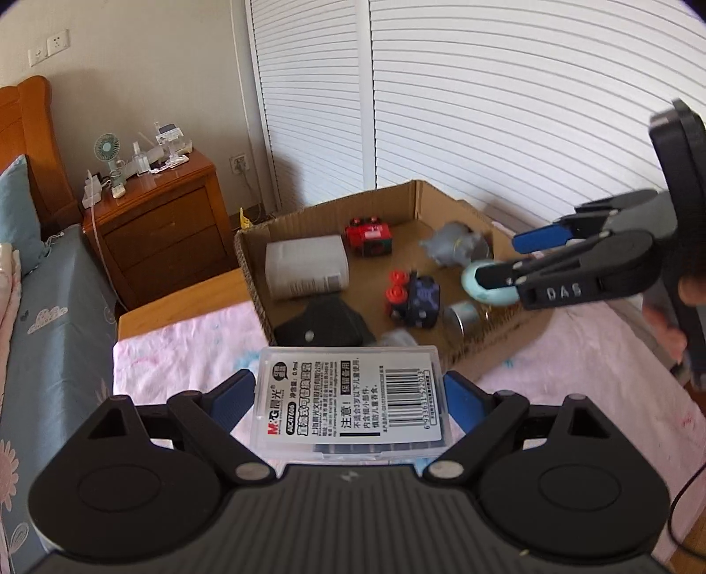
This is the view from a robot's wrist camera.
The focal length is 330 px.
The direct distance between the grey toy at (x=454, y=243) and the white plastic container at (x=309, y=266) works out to 15 cm.
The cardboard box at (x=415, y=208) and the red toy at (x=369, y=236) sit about 11 cm from each other.
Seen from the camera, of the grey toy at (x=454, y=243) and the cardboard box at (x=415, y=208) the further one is the cardboard box.
